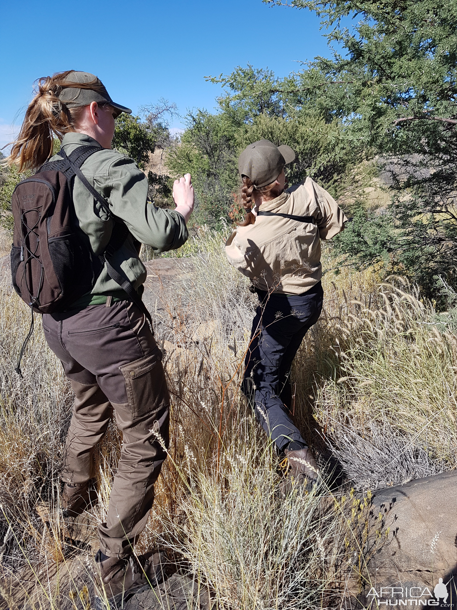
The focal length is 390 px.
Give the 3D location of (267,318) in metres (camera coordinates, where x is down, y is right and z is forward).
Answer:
(0.08, 0.24, 2.36)

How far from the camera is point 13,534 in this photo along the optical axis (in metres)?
1.73

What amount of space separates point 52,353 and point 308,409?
198 centimetres

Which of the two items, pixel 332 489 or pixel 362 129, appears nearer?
pixel 332 489

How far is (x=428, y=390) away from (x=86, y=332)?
208 centimetres

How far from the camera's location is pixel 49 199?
4.67 ft

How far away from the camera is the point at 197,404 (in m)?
2.36

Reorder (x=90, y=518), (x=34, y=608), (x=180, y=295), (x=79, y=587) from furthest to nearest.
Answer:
(x=180, y=295), (x=90, y=518), (x=79, y=587), (x=34, y=608)

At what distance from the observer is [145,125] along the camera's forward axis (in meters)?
15.0

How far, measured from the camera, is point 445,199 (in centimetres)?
384

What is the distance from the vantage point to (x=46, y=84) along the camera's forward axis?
160 centimetres

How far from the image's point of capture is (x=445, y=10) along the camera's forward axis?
2744 mm

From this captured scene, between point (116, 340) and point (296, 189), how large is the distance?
1.32m

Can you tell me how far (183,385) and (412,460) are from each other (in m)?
1.40

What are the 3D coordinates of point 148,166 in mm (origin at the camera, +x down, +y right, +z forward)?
(-6235, -3600, 17734)

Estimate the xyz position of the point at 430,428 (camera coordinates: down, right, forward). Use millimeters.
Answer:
(736, 1210, 2348)

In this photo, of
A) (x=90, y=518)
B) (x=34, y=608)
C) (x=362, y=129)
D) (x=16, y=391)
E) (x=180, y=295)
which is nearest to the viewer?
(x=34, y=608)

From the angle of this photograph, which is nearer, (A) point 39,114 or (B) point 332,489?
(A) point 39,114

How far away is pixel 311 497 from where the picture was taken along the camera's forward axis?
168 centimetres

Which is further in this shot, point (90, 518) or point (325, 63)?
point (325, 63)

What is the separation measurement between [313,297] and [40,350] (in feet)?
7.05

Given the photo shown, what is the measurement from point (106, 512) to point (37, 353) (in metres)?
1.47

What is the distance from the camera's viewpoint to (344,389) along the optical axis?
2824mm
